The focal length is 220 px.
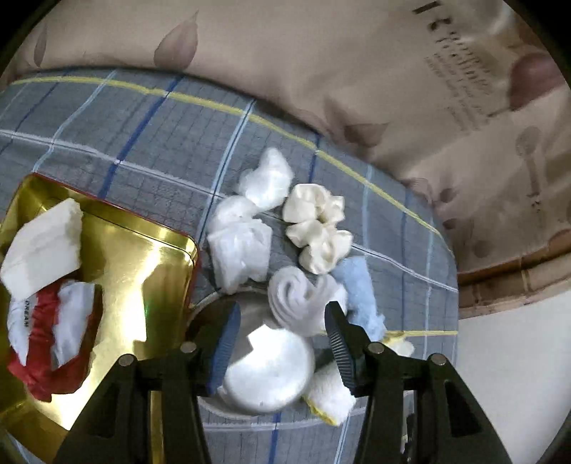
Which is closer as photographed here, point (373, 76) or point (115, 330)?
point (115, 330)

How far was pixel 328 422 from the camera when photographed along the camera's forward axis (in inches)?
6.17

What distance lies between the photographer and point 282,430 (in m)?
0.169

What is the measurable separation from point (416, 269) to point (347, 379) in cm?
36.1

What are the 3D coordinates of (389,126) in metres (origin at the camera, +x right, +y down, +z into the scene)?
(0.153, -0.172, 0.251)

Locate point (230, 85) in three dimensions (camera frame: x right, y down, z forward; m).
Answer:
(-0.065, -0.205, 0.217)

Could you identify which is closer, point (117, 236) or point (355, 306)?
point (117, 236)

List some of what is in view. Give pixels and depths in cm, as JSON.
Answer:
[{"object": "rolled white sock", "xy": [303, 300], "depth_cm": 13.7}, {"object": "gold tin", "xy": [143, 271], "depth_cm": 15.4}, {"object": "steel cup", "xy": [264, 371], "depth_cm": 14.2}]

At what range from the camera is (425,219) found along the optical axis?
0.386 metres

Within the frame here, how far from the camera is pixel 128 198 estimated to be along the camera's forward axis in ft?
0.524

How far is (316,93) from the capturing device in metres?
0.229

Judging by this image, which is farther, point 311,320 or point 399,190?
point 399,190

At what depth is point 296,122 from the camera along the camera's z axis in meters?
0.268

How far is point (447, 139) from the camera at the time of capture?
23.6cm

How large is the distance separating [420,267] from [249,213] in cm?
35.4

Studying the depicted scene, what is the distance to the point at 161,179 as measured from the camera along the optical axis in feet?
0.585

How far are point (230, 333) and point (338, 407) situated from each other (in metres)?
0.146

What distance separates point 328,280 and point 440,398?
0.345 ft
